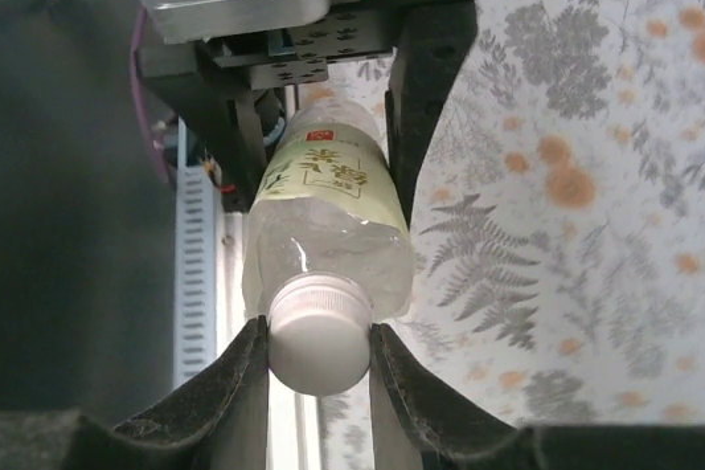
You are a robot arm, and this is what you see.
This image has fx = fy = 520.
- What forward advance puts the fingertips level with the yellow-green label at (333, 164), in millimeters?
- Close to 75 mm.
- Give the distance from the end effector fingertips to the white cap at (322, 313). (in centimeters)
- My estimate: 1.4 cm.
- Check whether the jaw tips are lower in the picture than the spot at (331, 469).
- No.
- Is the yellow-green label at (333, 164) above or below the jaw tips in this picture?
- The yellow-green label at (333, 164) appears above the jaw tips in the picture.
